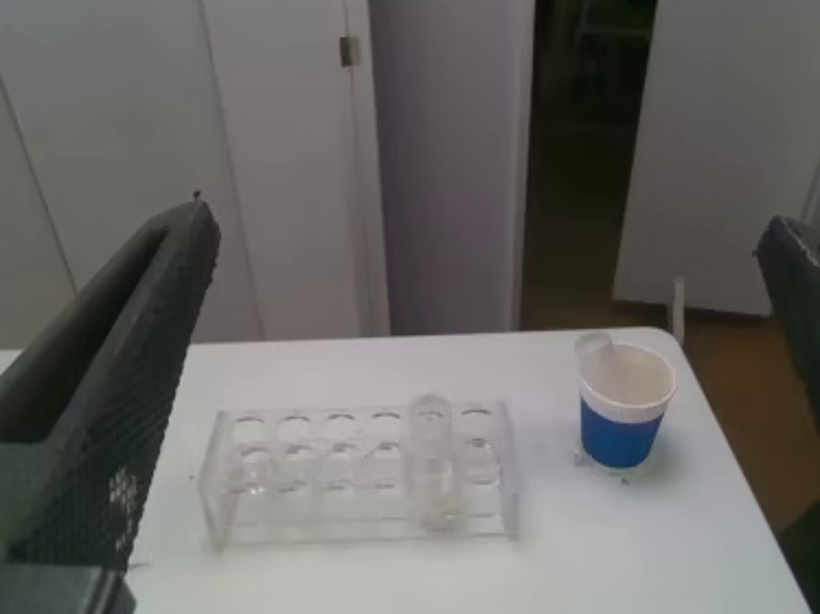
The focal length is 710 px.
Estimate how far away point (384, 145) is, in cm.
142.9
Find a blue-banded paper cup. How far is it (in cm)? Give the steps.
Position in the image: (625, 373)
Edge pixels: (625, 343), (625, 468)
Apparent span = 468 - 343 = 125 px
True span: about 10.3 cm
Depth = focal length * true span / apparent span = 710 * 10.3 / 125 = 58.5 cm
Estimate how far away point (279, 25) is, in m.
1.10
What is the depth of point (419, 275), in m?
1.57
